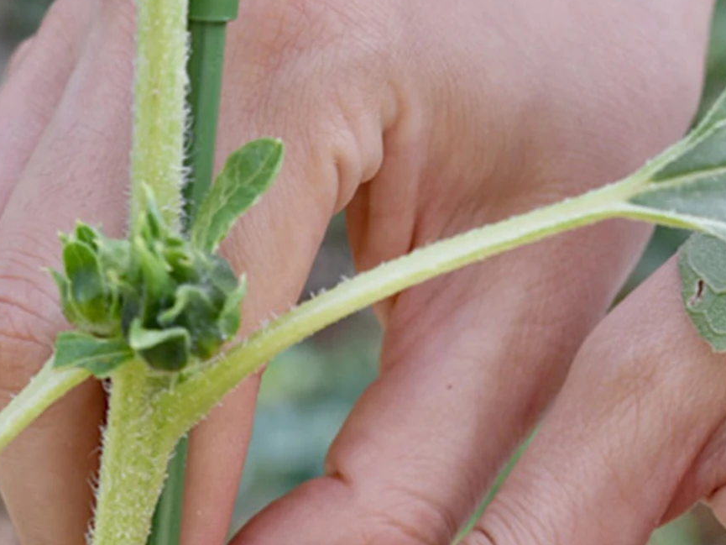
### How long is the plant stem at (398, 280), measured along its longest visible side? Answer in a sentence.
It measures roughly 0.059 metres.

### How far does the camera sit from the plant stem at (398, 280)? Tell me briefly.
Depth: 0.277 metres.

